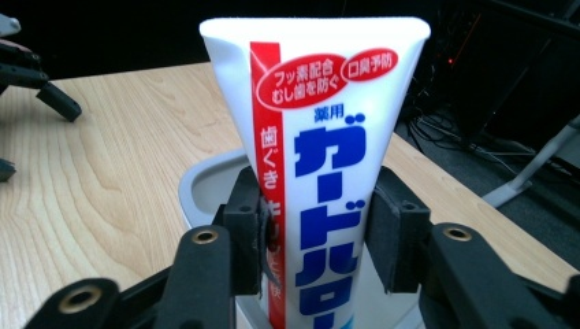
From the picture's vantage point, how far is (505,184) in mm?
1500

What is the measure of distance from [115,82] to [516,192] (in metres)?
1.737

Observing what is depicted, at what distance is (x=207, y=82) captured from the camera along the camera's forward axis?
0.437 m

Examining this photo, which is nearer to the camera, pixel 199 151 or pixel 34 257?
pixel 34 257

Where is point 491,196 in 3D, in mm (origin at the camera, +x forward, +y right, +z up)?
(1455, 997, -160)

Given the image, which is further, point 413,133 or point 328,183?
point 413,133

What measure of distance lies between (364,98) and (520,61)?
185.9cm

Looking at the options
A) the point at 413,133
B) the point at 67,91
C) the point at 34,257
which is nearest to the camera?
the point at 34,257

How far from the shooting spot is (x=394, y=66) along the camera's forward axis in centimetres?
7.1

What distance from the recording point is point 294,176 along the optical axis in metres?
0.076

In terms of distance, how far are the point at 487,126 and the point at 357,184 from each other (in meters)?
2.289

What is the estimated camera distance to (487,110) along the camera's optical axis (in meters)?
1.655

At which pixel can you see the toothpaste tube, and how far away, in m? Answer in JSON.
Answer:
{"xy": [328, 172], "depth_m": 0.077}

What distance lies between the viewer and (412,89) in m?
1.684

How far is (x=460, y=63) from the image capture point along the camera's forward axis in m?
1.802

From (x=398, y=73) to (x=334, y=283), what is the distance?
64 millimetres

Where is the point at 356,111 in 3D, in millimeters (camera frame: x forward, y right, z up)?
(73, 16, 13)

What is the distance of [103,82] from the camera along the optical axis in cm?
39.4
